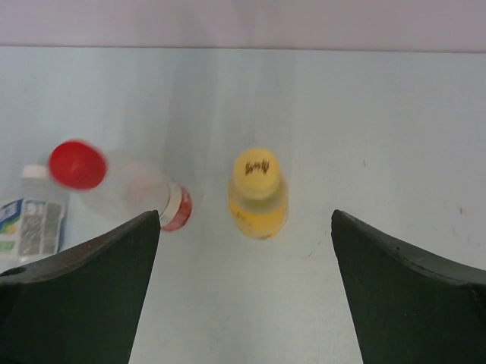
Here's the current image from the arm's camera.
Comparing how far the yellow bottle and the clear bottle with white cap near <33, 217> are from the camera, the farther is the clear bottle with white cap.
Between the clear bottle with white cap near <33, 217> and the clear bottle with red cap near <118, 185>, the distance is 8.5 inches.
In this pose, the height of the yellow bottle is 8.7 inches.
